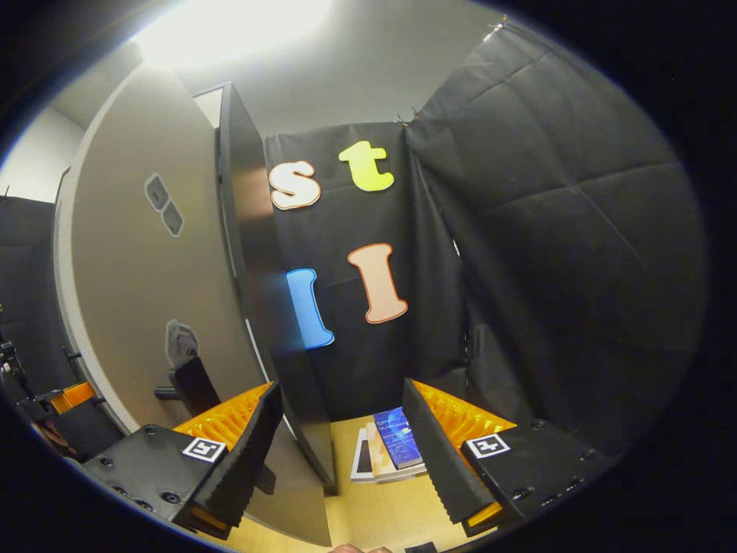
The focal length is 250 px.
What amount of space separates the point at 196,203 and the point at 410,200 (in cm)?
84.5

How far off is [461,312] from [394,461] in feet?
2.06

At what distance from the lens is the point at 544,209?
432 mm

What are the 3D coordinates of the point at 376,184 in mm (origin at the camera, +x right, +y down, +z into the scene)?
(39, -406, 908)

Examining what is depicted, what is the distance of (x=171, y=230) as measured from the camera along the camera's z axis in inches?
6.00

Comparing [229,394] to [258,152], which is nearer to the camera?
[229,394]

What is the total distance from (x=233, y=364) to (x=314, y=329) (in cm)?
56.5

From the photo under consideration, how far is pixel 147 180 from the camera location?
0.11 meters

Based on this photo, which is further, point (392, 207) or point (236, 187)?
point (392, 207)

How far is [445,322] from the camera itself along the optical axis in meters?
0.89

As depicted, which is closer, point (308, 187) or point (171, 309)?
point (171, 309)

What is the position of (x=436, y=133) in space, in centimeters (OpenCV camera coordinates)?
(26.6, -59.4, 74.6)

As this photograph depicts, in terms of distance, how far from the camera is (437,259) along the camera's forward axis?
894 millimetres

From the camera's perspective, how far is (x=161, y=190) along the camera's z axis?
0.14 meters

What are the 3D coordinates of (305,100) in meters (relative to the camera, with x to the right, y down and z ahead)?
(-0.274, -1.001, 0.905)

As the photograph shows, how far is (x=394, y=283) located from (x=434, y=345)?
1.024 feet

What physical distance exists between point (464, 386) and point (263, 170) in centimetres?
110.3

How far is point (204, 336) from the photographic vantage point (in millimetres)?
175

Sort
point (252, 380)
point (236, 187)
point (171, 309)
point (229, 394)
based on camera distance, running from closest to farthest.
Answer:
point (171, 309) → point (229, 394) → point (252, 380) → point (236, 187)

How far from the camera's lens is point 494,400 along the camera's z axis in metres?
0.73

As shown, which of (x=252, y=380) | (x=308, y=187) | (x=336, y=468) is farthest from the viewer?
(x=308, y=187)

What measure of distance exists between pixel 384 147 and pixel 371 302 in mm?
741

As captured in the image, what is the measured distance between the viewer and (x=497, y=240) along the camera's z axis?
0.64 metres
